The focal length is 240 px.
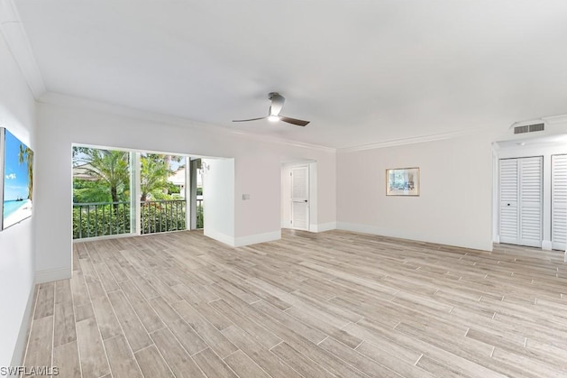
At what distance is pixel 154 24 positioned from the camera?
1901 millimetres

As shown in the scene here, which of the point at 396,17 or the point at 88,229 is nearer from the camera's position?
the point at 396,17

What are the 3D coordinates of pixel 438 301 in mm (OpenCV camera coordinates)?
(1851, 1344, 2829)

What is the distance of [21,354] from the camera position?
192 centimetres

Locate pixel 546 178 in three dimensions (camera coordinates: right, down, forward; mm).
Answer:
(5836, -241, 5244)

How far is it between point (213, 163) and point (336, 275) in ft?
13.8

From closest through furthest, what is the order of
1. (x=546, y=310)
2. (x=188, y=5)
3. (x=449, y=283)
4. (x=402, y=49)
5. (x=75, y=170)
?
(x=188, y=5)
(x=402, y=49)
(x=546, y=310)
(x=449, y=283)
(x=75, y=170)

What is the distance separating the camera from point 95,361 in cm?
188

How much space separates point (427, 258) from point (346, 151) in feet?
13.2

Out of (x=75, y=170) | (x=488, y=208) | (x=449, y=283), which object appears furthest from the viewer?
(x=75, y=170)

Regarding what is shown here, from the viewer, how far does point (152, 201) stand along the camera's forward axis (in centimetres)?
703

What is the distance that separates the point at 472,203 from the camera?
522 centimetres

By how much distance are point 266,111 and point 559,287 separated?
4934 millimetres

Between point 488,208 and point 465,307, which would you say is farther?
point 488,208

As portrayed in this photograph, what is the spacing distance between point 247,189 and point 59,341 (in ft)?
13.0

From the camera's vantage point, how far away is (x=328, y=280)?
3513mm

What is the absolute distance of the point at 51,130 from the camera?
343 centimetres

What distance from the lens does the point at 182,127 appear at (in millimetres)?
4631

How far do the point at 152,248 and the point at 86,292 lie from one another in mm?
2287

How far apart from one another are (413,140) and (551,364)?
5.11 meters

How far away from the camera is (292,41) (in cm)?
212

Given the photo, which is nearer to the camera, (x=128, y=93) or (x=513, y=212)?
(x=128, y=93)

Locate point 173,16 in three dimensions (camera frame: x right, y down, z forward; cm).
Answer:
(-83, -131, 181)
